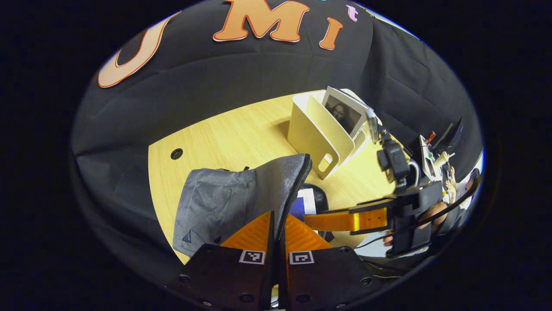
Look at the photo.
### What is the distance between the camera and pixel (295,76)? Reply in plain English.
The distance from the camera to pixel (295,76) is 23.5 in.

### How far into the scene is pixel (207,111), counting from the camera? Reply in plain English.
The camera is separated from pixel (207,111) by 21.0 in.

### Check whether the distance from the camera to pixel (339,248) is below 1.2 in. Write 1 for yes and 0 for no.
0

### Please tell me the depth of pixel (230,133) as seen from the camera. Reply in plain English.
From the viewpoint of this photo, pixel (230,133) is 20.6 in away.

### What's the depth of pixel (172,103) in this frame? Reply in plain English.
The camera's distance to pixel (172,103) comes out to 15.1 in.

